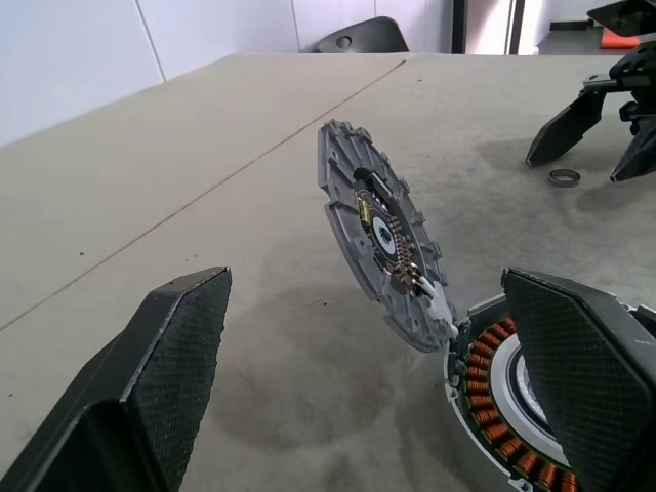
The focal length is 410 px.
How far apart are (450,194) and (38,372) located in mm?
264

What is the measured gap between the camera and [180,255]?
26.9 cm

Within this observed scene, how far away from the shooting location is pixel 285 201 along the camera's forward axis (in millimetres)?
305

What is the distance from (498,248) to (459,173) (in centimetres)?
9.0

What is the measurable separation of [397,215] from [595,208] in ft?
0.497

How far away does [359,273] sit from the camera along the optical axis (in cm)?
11.1

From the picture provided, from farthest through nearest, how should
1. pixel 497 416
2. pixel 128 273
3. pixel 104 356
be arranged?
pixel 128 273 → pixel 497 416 → pixel 104 356

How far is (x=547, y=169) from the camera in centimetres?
28.7

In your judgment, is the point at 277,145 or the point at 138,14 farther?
the point at 138,14

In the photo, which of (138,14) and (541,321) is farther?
(138,14)

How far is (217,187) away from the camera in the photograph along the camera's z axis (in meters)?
0.342

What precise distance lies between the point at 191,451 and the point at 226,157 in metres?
0.346

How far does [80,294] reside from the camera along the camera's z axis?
0.825ft

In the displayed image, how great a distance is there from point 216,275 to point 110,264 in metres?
0.218

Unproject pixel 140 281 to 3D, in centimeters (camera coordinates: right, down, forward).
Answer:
(-12.0, 2.2, 25.3)

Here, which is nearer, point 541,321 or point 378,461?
point 541,321

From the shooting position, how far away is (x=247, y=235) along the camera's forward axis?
27.6 centimetres

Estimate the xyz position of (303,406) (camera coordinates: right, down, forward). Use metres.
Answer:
(-0.012, 0.067, 0.168)

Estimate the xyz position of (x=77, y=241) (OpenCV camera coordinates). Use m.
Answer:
(-0.194, -0.004, 0.304)

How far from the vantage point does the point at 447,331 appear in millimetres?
146

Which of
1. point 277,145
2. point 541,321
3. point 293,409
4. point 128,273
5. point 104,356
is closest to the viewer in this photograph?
point 104,356

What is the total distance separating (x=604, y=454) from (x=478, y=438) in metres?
0.074

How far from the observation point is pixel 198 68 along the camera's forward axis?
74.5cm
